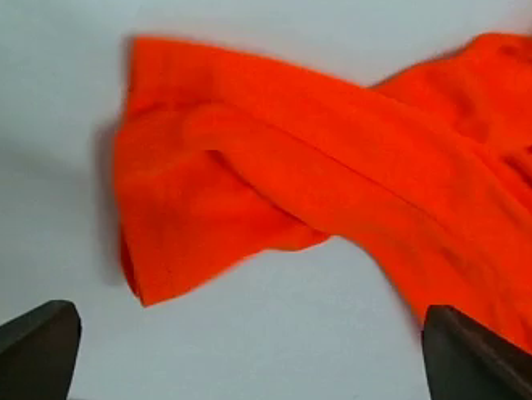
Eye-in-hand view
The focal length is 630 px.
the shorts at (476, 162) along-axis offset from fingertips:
16.6 cm.
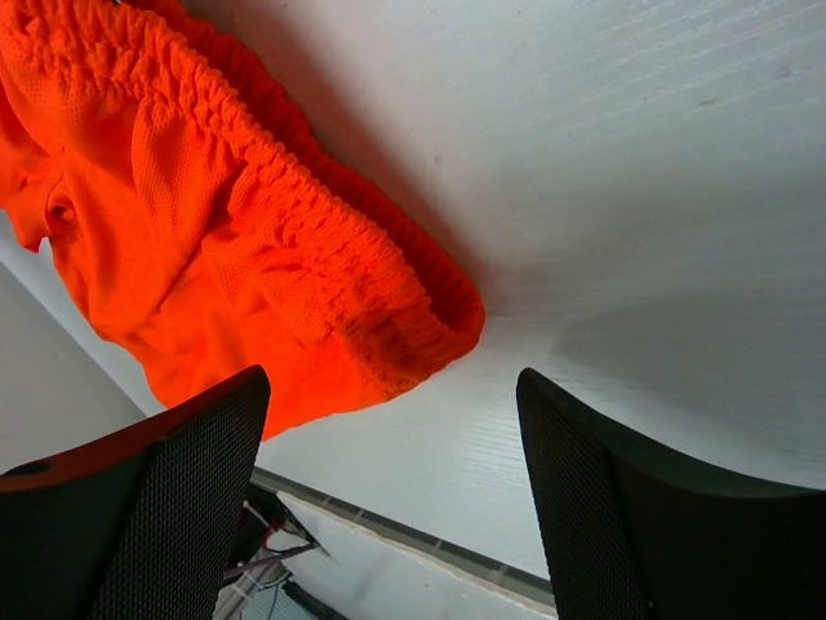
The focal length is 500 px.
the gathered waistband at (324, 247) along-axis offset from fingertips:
3.1 cm.
